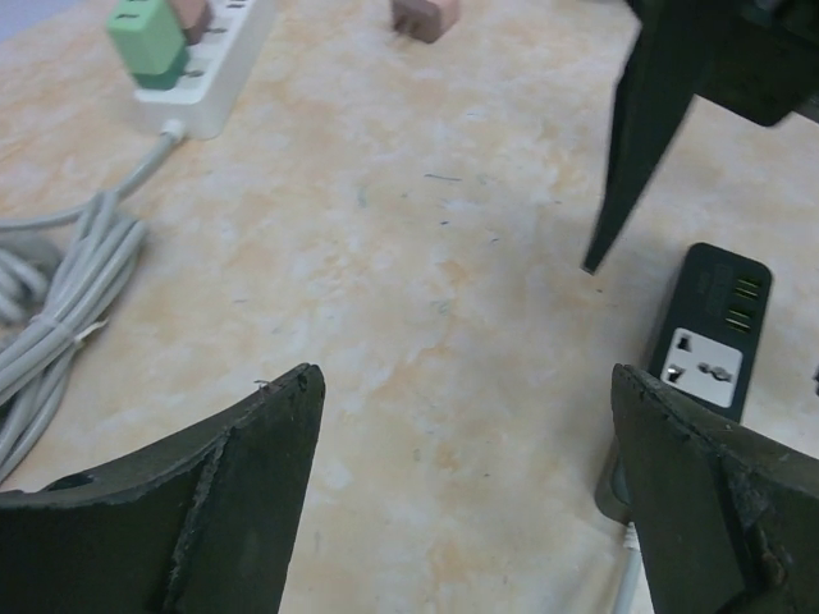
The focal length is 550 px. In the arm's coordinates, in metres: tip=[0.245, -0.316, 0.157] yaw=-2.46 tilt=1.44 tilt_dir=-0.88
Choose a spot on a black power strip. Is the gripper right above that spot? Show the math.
Black power strip: at (703, 348)
Going straight down, the gripper lands at: (468, 505)
Error right in the image ≈ 0.119 m
Error up in the image ≈ 0.070 m
Image right, in the arm's axes = (cos(yaw), sin(yaw)) = (cos(-2.46), sin(-2.46)) = (-0.777, -0.630)
Image up, in the arm's axes = (-sin(yaw), cos(yaw)) = (0.630, -0.777)
Move = error right × image right + error up × image up = 0.119 × (-0.777, -0.630) + 0.070 × (0.630, -0.777) = (-0.048, -0.129) m
New position = tip + move = (0.245, -0.316) + (-0.048, -0.129) = (0.197, -0.445) m
Length of the move = √((-0.048)² + (-0.129)²) = 0.138 m
Lined up (within 0.02 m)? 0.138 ≥ 0.02, so no
